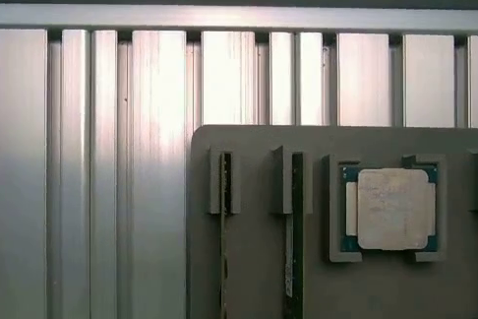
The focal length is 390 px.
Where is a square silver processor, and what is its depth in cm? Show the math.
Pixel: (395, 196)
Endpoints: (396, 168), (396, 250)
Apparent span = 250 − 168 = 82 px
True span ≈ 4.3 cm
Distance = focal length × true span / apparent span = 390 × 4.3 / 82 = 20.5 cm
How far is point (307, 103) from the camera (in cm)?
22.5
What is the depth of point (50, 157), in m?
0.22
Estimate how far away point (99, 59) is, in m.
0.22
